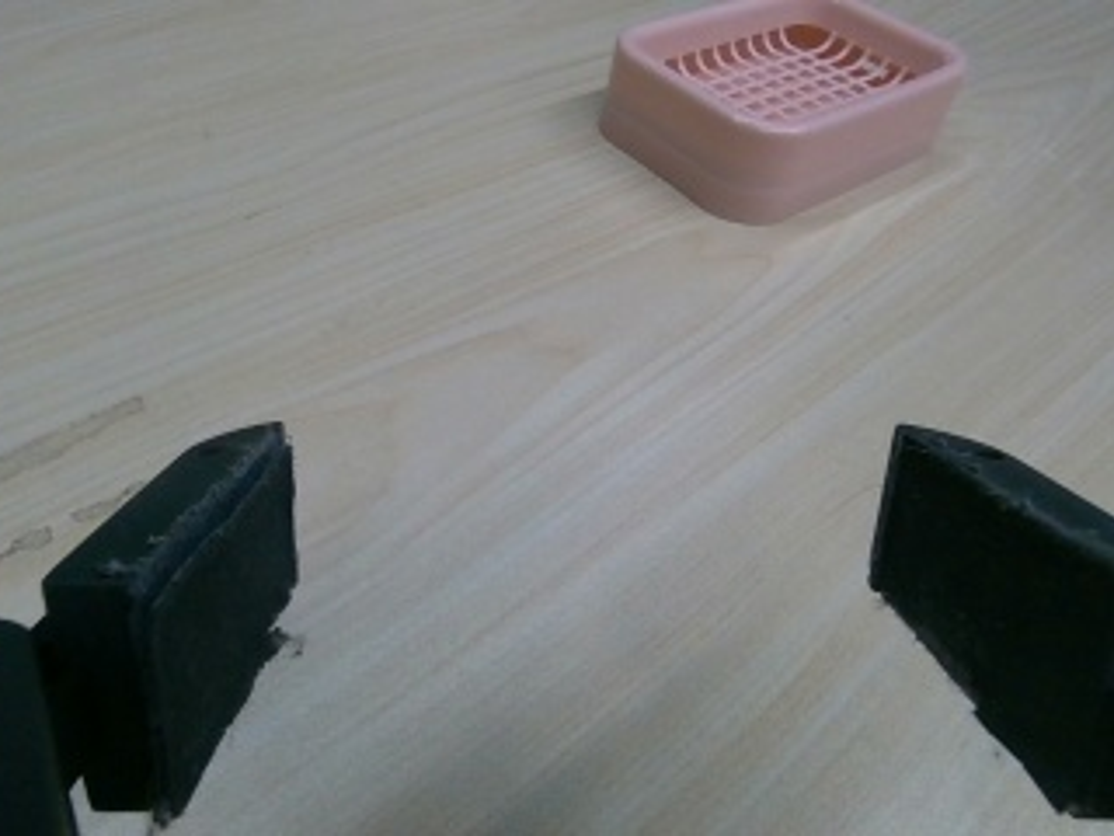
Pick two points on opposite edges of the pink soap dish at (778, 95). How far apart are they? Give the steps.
Actual span ≈ 12.4 cm
Edges: (603, 111), (945, 111)
Span in pixels = 945 − 603 = 342 px
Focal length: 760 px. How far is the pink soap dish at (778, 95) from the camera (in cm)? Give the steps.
Depth = focal length × actual span / span in pixels = 760 × 12.4 / 342 = 27.6 cm
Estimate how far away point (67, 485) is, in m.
0.174
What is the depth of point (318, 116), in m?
0.279
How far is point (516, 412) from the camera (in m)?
0.198
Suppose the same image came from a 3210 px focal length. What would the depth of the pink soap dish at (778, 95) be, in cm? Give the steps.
Depth = focal length × actual span / span in pixels = 3210 × 12.4 / 342 = 116.4 cm
